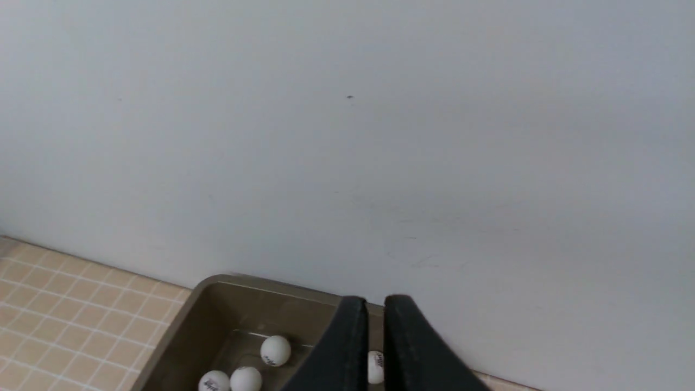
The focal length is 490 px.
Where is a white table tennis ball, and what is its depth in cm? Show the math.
Position in the image: (276, 349)
Edge pixels: (275, 335), (275, 366)
Size in the image = 366 - 335 = 31 px
True size: about 4.0 cm
Depth = focal length * true size / size in the image = 490 * 4.0 / 31 = 63.2 cm
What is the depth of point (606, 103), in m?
0.32
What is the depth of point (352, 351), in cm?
8.9
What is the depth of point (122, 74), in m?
0.47
